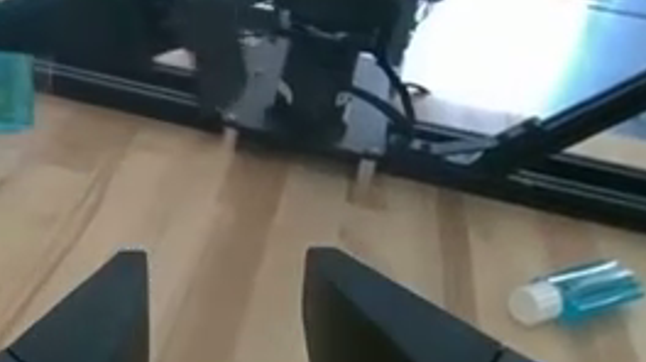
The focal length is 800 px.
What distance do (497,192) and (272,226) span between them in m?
0.192

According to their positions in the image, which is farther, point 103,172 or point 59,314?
point 103,172

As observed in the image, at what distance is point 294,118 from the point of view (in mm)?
624

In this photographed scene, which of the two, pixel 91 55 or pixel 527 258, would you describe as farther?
pixel 527 258

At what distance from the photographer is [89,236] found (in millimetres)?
480

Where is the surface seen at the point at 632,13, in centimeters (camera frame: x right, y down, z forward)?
(140.5, -78.6, 399.8)

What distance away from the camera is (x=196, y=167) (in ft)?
1.916

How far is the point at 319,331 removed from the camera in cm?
10.0

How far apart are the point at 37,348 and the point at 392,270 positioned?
1.504ft

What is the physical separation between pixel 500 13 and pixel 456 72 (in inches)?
34.99

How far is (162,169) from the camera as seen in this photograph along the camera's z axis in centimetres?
56.9

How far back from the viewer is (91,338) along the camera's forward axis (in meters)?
0.075

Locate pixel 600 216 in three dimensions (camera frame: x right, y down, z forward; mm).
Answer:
(199, 25, 637)

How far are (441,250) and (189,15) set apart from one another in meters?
0.310

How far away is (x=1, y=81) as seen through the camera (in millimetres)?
344

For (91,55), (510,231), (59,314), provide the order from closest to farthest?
(59,314)
(91,55)
(510,231)

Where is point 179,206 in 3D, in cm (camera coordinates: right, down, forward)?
(-9.8, 1.8, 53.2)

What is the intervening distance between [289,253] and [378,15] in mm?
180

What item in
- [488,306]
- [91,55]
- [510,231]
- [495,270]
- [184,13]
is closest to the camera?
[184,13]

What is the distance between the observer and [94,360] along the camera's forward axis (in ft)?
0.231

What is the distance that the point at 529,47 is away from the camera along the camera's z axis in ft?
10.938

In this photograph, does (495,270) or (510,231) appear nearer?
(495,270)

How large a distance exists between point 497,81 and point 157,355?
8.712 feet
